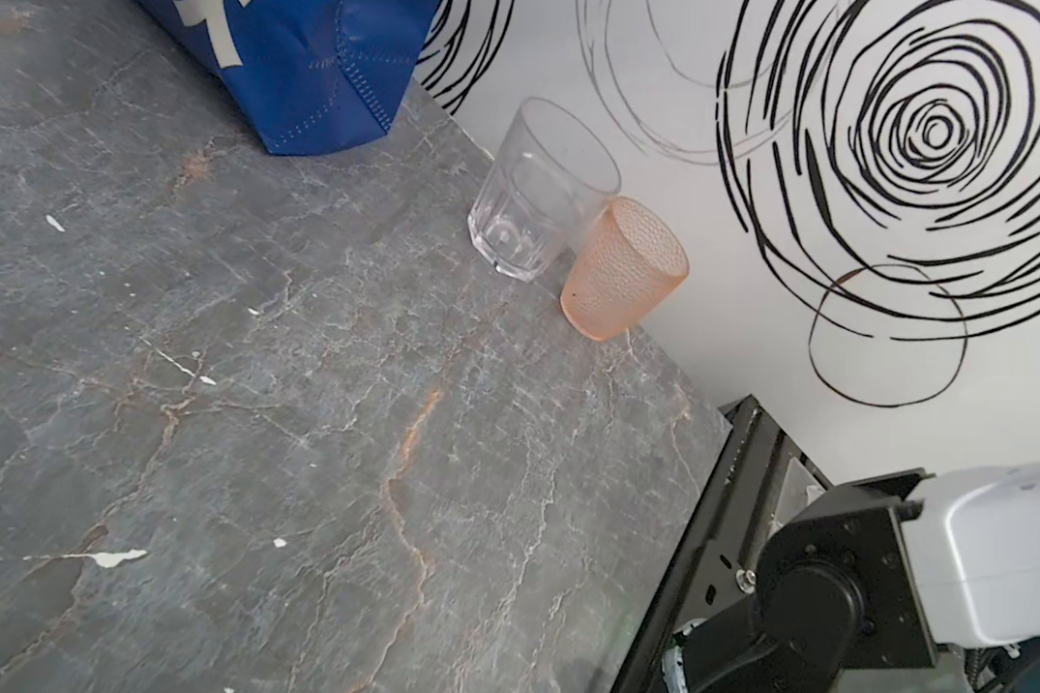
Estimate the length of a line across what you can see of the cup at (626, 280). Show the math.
True size ~ 6.8 cm
Opposite edges: (581, 247), (660, 304)
Apparent size = sqrt((660 - 581)**2 + (304 - 247)**2) = 97 px
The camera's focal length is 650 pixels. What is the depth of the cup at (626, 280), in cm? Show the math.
Depth = focal length * true size / apparent size = 650 * 6.8 / 97 = 45.6 cm
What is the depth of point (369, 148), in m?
0.453
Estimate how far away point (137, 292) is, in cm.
28.7
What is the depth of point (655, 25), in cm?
51.5
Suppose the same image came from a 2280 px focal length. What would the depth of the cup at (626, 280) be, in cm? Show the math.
Depth = focal length * true size / apparent size = 2280 * 6.8 / 97 = 159.8 cm
